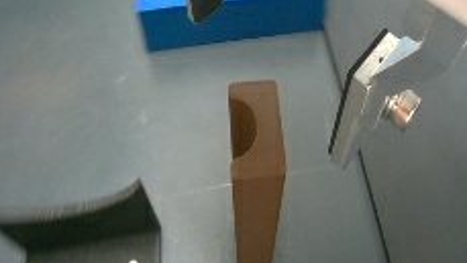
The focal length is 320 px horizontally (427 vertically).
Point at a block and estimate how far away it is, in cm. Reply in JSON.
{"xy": [257, 145], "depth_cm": 16.8}
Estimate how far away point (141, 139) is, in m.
0.347
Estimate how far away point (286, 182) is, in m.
0.327
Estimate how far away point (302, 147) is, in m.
0.345
